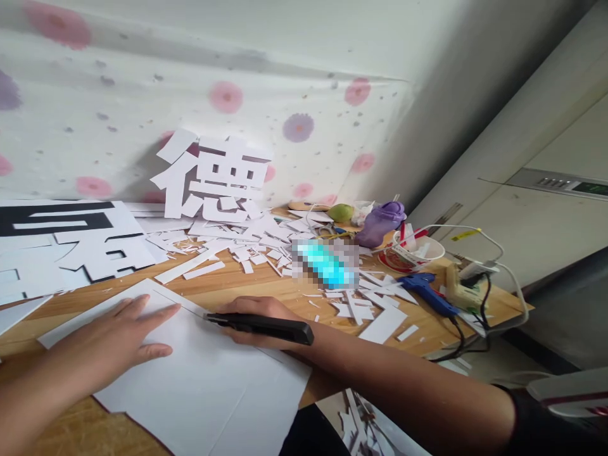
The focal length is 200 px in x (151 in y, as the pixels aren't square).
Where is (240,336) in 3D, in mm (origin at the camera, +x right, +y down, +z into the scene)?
(-79, 178, 236)

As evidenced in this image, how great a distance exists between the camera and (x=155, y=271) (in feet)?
1.078

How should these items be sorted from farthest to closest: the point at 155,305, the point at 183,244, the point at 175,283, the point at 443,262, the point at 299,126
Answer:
1. the point at 443,262
2. the point at 299,126
3. the point at 183,244
4. the point at 175,283
5. the point at 155,305

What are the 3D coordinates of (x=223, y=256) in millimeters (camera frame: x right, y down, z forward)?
(-179, 84, 413)

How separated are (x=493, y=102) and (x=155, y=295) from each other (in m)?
1.203

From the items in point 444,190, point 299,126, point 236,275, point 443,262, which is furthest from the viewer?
point 444,190

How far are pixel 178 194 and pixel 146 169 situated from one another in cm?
14.2

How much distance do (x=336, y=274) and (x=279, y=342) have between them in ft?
0.738

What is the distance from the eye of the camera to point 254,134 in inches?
19.99

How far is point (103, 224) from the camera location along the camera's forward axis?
1.174 feet

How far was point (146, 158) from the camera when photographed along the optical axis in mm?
425

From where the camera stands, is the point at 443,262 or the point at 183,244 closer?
the point at 183,244

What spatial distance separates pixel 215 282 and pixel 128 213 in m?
0.330

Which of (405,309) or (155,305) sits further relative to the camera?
(405,309)

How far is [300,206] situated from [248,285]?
43.6 cm

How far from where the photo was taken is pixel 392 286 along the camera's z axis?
1.502ft

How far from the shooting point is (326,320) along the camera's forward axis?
0.341m

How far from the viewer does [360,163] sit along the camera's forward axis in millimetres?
763

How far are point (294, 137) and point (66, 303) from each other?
0.684 m

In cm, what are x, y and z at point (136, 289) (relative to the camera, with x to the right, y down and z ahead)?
(-28.0, 13.8, 28.6)

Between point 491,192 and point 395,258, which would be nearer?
point 395,258

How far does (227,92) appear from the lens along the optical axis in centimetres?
41.1

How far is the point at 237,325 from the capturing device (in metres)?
0.235
